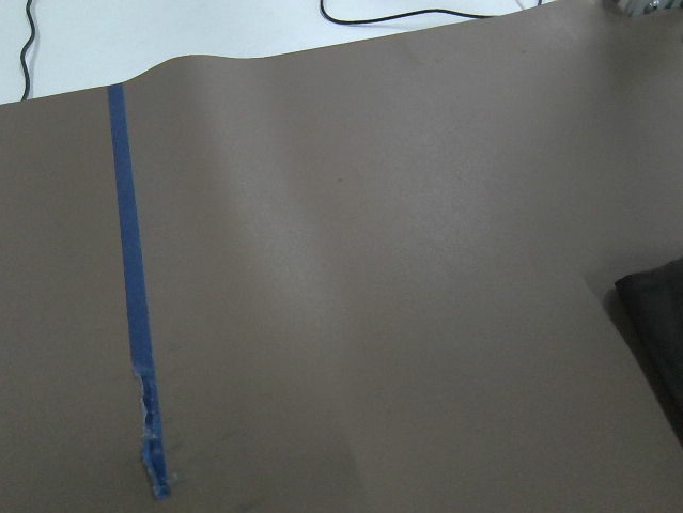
Input: Work out how much farther the spot at pixel (446, 79) lies from the camera than the spot at pixel (157, 188) does.
A) 5.1 cm
B) 10.8 cm
Output: A) 5.1 cm
Input: Identify whichever of the spot at pixel (541, 31) and the spot at pixel (379, 205) lies farther from the camera.
A) the spot at pixel (541, 31)
B) the spot at pixel (379, 205)
Output: A) the spot at pixel (541, 31)
Input: Compute the depth of the spot at pixel (307, 266) in camera coordinates.
A) 86.7 cm
B) 39.3 cm
C) 26.5 cm
D) 58.4 cm
Output: C) 26.5 cm
Input: Say the depth of the spot at pixel (665, 122).
A) 32.4 cm
B) 52.6 cm
Output: A) 32.4 cm
Input: What's the z-distance of the spot at pixel (144, 254) from the camera?
A) 11.9 cm
B) 17.8 cm
C) 39.7 cm
D) 26.6 cm
Output: D) 26.6 cm
Input: Estimate how far the spot at pixel (665, 122) lies from the spot at pixel (144, 254) in the physical scene.
A) 18.6 cm
B) 33.4 cm
C) 5.8 cm
D) 10.4 cm
Output: B) 33.4 cm
Input: So how far is the spot at pixel (157, 188) from the spot at pixel (379, 205)?
A) 8.8 cm
B) 12.9 cm
Output: B) 12.9 cm
